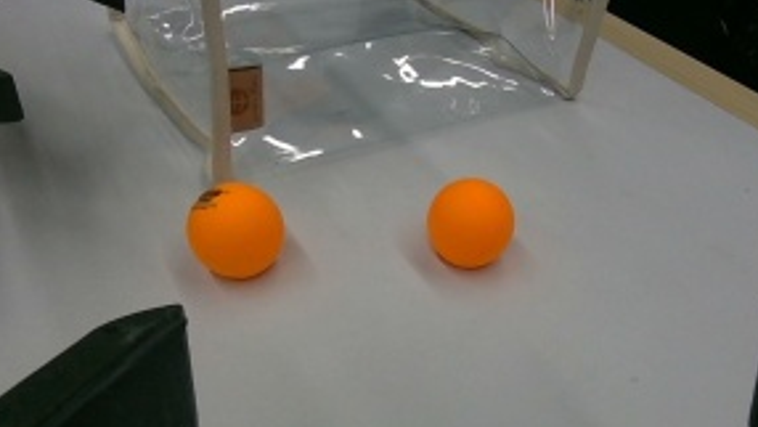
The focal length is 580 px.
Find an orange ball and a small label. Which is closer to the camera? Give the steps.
Orange ball: at (234, 224), depth ≈ 22.9 cm
Small label: at (247, 78), depth ≈ 26.1 cm
Depths: 22.9 < 26.1
Answer: orange ball
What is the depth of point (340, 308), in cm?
24.8
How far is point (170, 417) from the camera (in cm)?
7.7
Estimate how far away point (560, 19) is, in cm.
48.2
